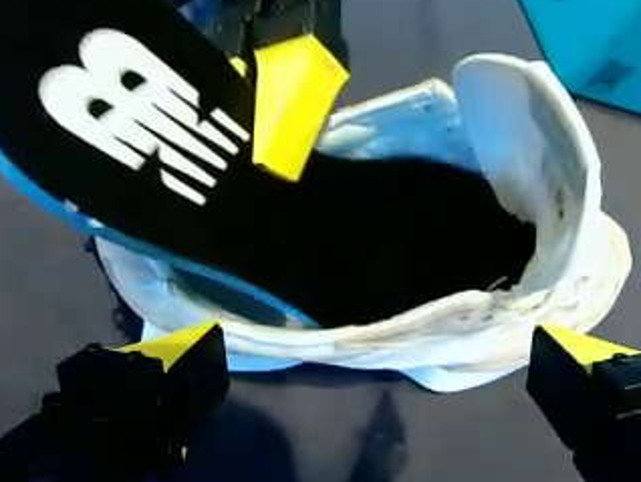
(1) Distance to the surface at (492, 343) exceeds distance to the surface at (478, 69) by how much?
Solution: 6.5 centimeters
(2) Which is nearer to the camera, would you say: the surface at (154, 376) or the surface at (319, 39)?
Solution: The surface at (154, 376)
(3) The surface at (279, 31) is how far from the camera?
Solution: 11.6 centimeters
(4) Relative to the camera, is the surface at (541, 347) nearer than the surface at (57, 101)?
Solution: No
